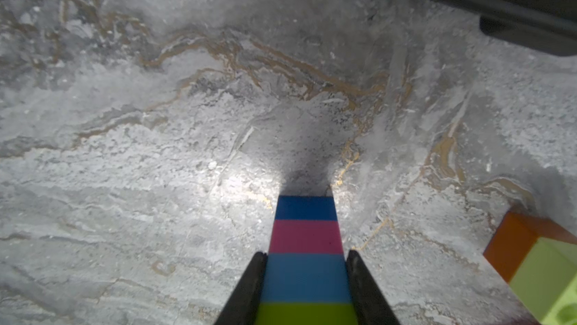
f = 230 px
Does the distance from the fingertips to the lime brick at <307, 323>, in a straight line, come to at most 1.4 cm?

no

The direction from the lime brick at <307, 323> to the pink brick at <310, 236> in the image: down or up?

up

